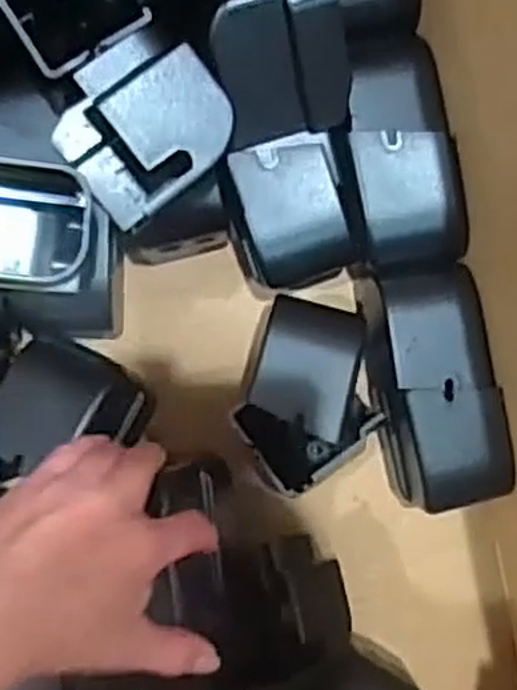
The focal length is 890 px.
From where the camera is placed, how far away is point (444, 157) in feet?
1.530

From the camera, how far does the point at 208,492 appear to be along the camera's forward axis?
0.467 m

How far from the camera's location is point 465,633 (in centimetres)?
54.4

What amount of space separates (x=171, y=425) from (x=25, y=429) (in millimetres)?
95

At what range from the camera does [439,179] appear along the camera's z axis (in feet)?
1.531

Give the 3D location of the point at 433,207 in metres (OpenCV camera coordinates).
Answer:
(0.094, -0.073, 0.468)

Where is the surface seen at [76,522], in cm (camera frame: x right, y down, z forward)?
(-7.5, 7.4, 37.4)

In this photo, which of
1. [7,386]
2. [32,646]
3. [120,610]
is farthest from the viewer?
[7,386]

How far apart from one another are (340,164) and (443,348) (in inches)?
4.42

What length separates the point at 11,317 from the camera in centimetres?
47.1

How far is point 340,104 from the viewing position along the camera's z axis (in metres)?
0.460

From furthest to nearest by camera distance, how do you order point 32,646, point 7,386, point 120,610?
point 7,386, point 120,610, point 32,646

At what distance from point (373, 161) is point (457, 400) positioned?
0.444ft

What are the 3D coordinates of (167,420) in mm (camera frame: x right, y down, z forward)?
(-52, 45, 524)

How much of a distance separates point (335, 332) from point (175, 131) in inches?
5.34

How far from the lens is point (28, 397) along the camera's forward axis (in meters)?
0.459

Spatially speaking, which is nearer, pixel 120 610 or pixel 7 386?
pixel 120 610

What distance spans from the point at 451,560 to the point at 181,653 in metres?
0.214

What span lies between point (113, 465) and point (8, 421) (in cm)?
7.7

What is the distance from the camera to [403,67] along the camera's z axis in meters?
0.478

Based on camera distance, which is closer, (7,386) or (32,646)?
(32,646)

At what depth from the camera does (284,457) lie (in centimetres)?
46.6
